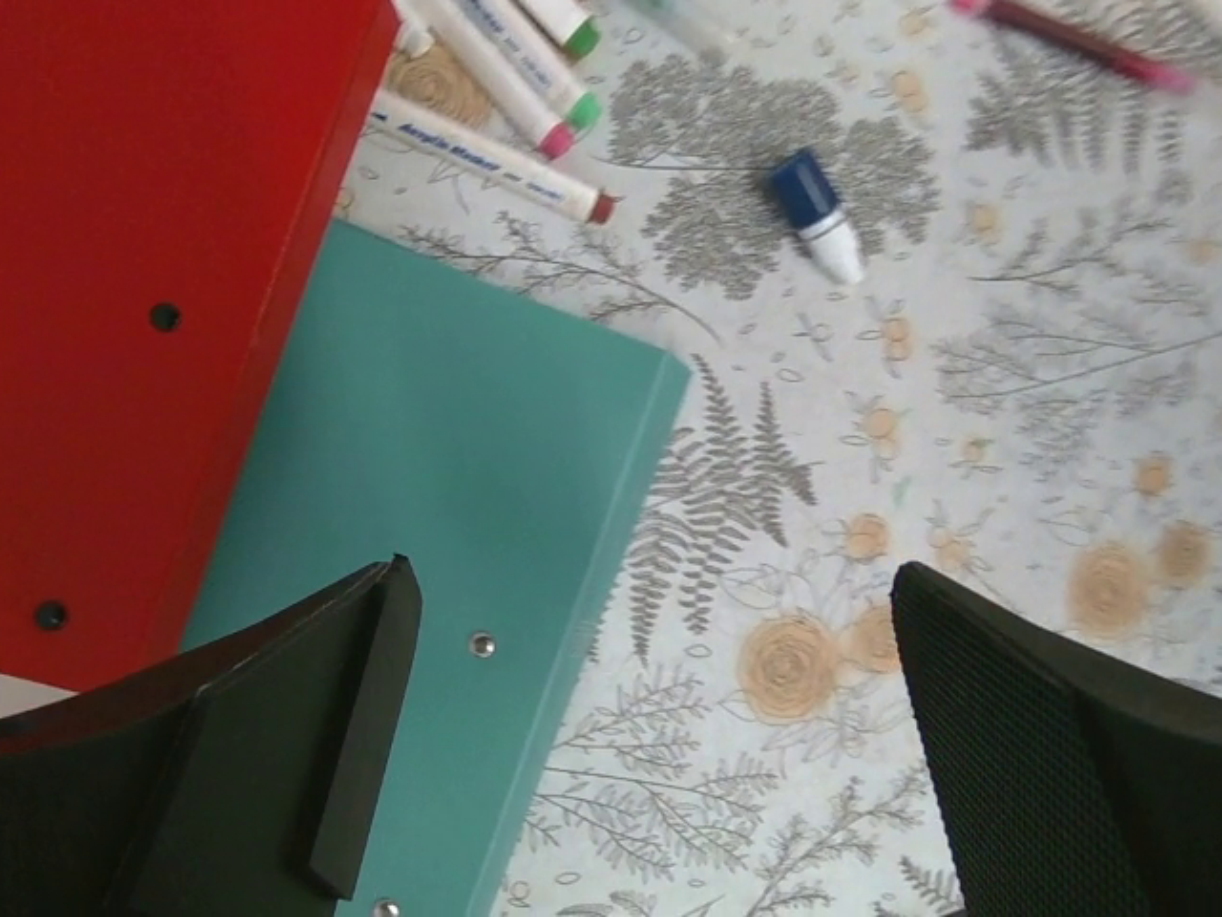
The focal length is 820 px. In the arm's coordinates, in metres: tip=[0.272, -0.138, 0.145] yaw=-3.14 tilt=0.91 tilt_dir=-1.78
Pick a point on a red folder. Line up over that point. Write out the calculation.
Red folder: at (104, 142)
Going straight down, the gripper lands at: (556, 529)
Offset right in the image ~ -0.126 m
Offset up in the image ~ 0.107 m
Image right, in the arm's axes = (cos(yaw), sin(yaw)) = (cos(-3.14), sin(-3.14)) = (-1.000, -0.002)
Image up, in the arm's axes = (-sin(yaw), cos(yaw)) = (0.002, -1.000)
Move = offset right * image right + offset up * image up = -0.126 * (-1.000, -0.002) + 0.107 * (0.002, -1.000) = (0.126, -0.107) m
Goal = tip + move = (0.272, -0.138) + (0.126, -0.107) = (0.398, -0.245) m
Distance to move = sqrt(0.126**2 + (-0.107)**2) = 0.165 m
Already lined up (within 0.02 m)? 0.165 >= 0.02, so no
